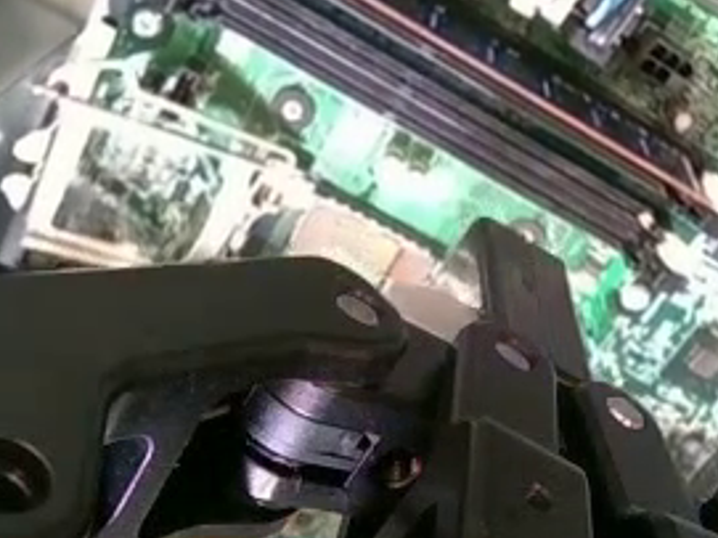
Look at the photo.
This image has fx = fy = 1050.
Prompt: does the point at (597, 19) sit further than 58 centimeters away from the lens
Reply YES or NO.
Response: NO.

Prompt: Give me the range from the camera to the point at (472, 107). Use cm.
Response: Around 28.2 centimeters.

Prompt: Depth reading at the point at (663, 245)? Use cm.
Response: Around 28.6 centimeters.

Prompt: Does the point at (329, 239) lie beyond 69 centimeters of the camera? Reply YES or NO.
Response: NO.

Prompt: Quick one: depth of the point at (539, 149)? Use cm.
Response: Around 28.6 centimeters.

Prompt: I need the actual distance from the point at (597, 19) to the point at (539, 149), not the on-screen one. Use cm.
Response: Around 4.5 centimeters.

